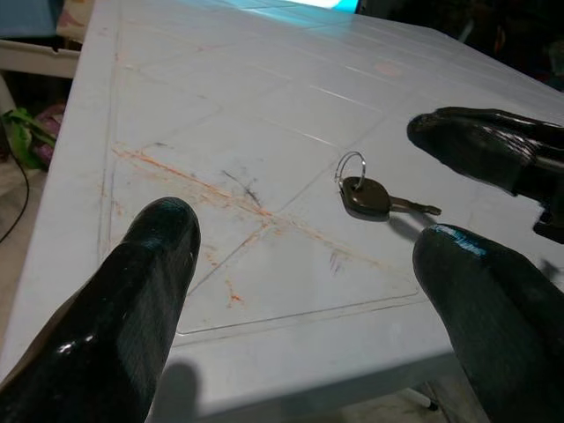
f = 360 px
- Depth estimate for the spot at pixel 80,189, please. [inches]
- About 8.0 in.
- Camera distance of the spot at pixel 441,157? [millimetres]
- Its depth is about 186 mm.
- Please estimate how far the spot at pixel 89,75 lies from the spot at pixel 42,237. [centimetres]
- Approximately 19.6 cm.
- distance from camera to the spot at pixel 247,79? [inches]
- I'd estimate 14.6 in.
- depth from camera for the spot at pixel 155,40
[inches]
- I'd estimate 16.0 in.
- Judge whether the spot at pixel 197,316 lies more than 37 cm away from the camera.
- No.
